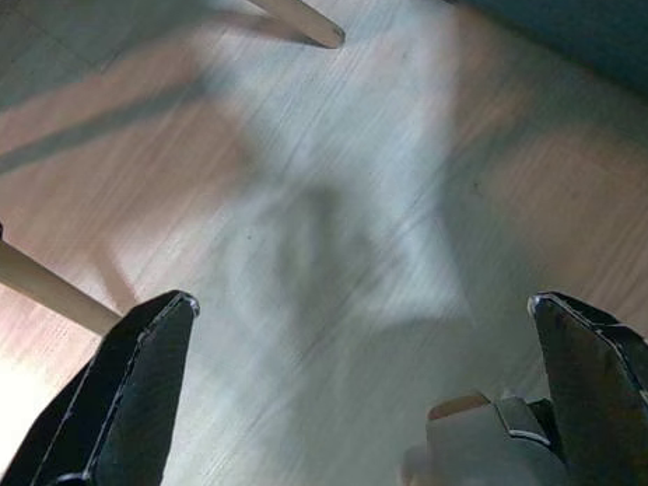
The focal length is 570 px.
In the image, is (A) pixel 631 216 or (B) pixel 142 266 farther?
(B) pixel 142 266

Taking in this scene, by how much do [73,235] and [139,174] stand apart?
0.308 ft

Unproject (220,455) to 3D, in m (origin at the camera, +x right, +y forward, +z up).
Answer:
(-0.094, 0.521, -0.193)

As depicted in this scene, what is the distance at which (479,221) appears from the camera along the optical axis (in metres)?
0.502

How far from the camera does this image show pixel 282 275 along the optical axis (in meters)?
0.535

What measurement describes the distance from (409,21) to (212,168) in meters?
0.233

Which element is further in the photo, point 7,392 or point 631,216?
point 7,392

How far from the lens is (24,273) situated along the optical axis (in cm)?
40.1

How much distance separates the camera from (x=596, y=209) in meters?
0.482

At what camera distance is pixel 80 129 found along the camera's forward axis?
0.601 metres

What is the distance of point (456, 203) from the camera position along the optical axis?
50.8 centimetres

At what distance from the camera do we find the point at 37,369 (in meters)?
0.572

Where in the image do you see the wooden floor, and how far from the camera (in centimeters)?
[297, 254], 53.4 centimeters

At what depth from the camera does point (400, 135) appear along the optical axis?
1.715ft

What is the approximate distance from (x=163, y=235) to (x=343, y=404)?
0.238 m

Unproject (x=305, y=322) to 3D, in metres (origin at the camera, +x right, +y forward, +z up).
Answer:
(-0.017, 0.524, -0.073)

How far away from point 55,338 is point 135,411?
555 mm
